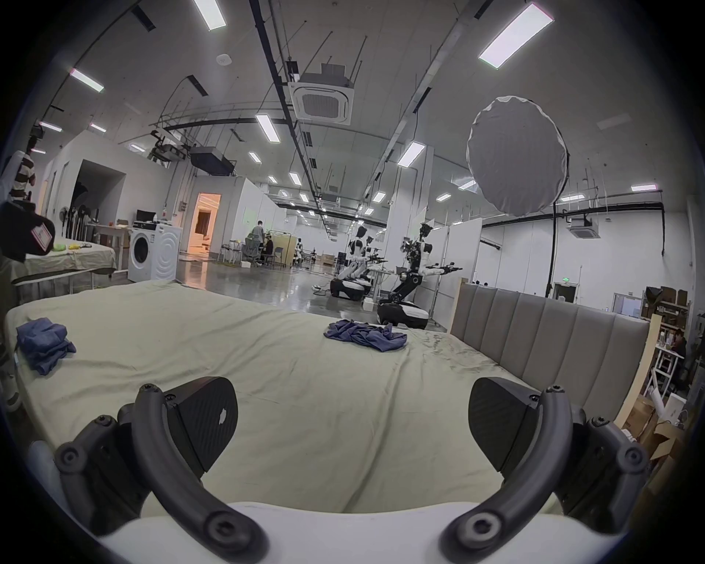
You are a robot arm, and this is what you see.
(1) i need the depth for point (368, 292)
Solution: 4859 millimetres
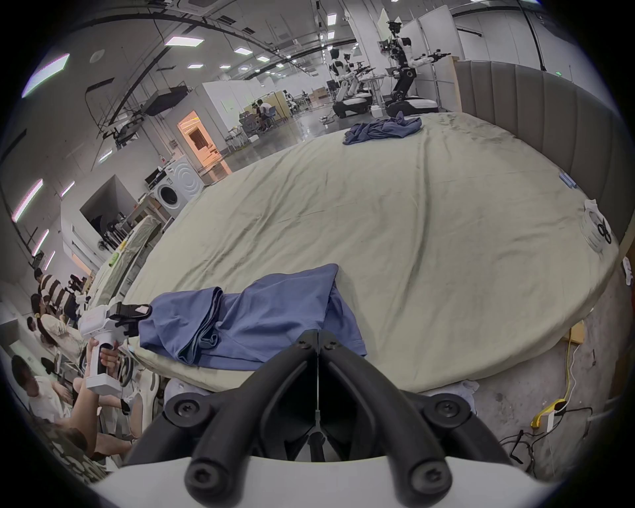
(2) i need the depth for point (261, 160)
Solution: 958 millimetres
